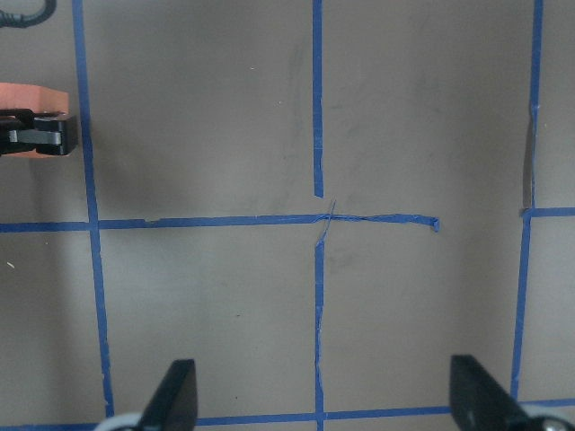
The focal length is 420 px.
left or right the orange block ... left
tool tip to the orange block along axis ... 9in
